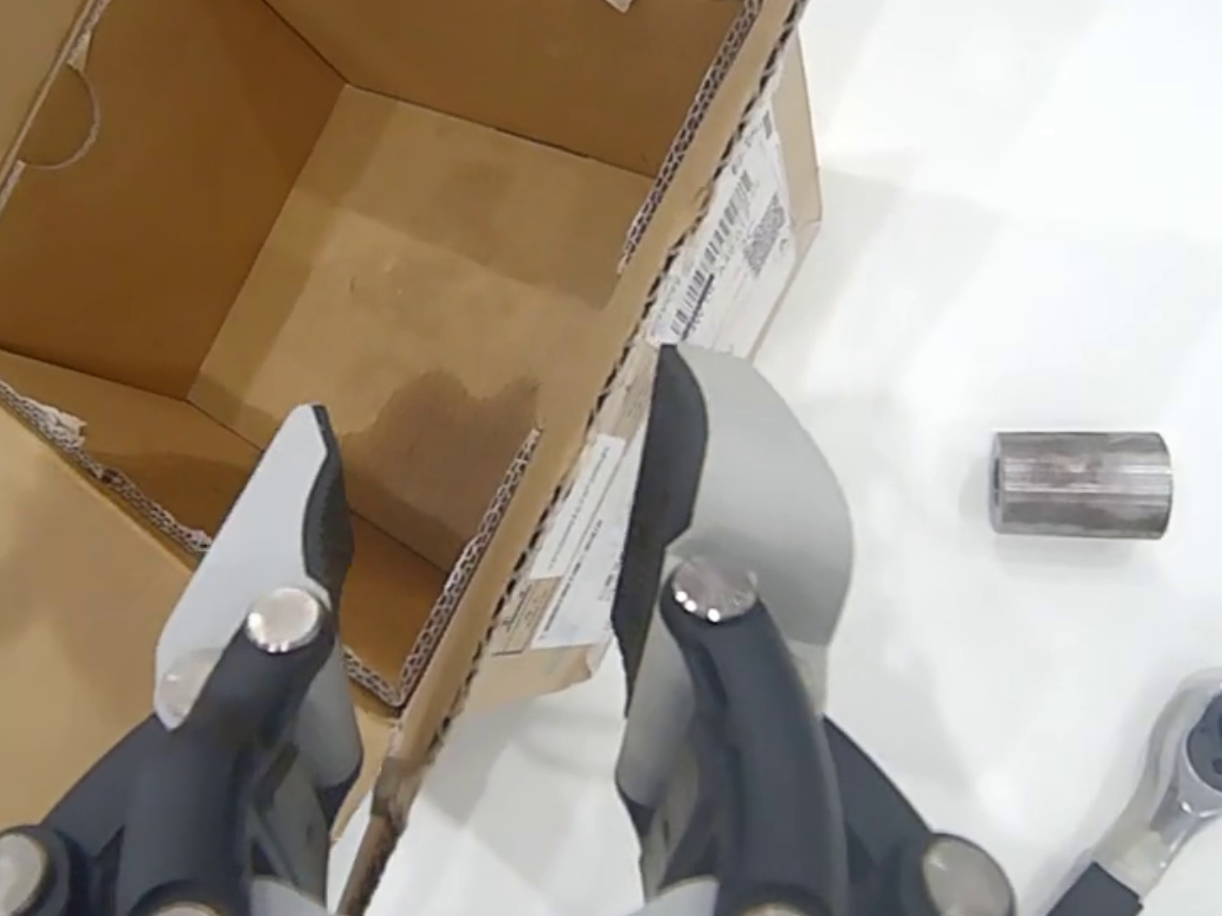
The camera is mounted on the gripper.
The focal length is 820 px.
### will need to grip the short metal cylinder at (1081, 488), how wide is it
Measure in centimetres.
3.6 centimetres

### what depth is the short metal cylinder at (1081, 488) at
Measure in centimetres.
27.2 centimetres

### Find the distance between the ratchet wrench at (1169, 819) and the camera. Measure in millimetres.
268 millimetres

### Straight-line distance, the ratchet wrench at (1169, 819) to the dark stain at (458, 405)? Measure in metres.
0.324 metres

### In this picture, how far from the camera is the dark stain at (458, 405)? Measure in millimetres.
410 millimetres

